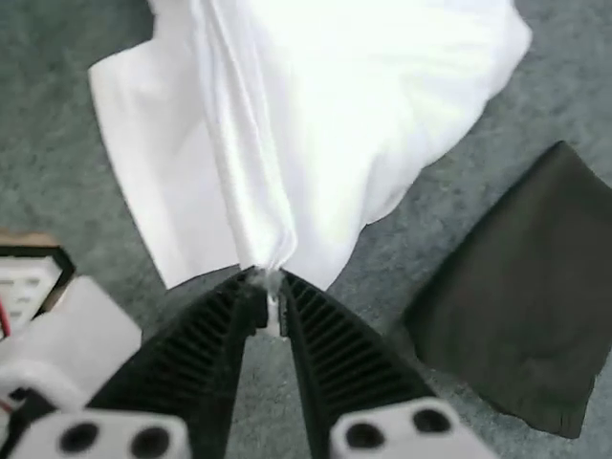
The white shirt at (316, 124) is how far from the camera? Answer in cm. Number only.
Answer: 19.8
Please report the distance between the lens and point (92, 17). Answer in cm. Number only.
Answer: 18.8
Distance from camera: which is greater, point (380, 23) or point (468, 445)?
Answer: point (380, 23)
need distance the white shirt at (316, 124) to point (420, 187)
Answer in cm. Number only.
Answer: 8.7
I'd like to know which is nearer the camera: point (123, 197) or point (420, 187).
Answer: point (123, 197)
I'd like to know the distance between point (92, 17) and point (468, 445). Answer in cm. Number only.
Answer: 20.8
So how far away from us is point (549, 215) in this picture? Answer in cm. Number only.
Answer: 26.7
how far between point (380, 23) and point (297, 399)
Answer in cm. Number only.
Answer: 21.7
